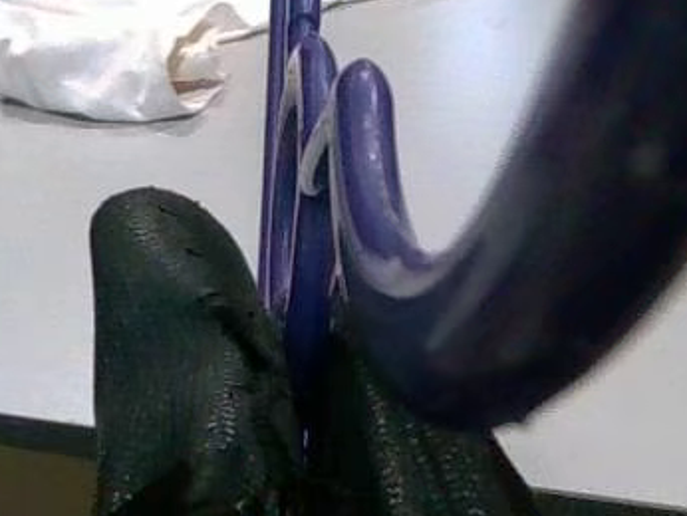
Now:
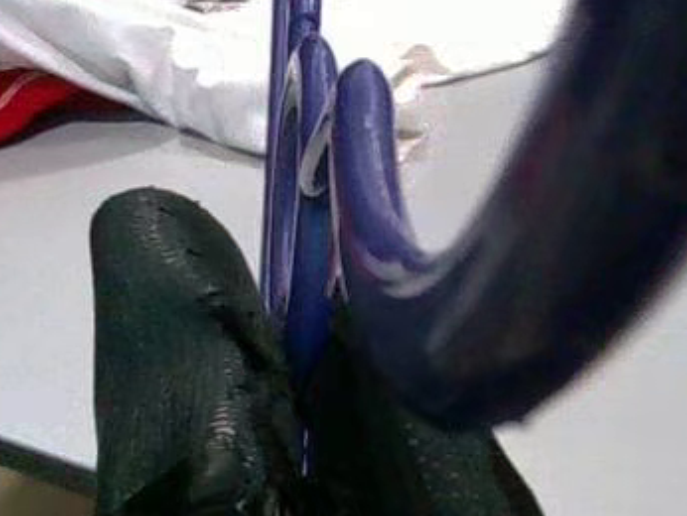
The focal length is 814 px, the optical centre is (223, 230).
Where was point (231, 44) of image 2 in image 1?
[45, 15]
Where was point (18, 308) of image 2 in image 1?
out of view
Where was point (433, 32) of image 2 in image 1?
out of view
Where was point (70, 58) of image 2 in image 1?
out of view
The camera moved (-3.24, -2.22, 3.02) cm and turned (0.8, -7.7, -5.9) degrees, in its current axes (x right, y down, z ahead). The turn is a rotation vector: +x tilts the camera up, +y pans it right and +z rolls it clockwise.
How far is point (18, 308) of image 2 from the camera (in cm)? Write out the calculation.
In image 1: out of view, so can't triangulate
Estimated depth ≈ 33.7 cm
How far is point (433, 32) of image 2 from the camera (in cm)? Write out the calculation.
In image 1: out of view, so can't triangulate
Estimated depth ≈ 49.2 cm
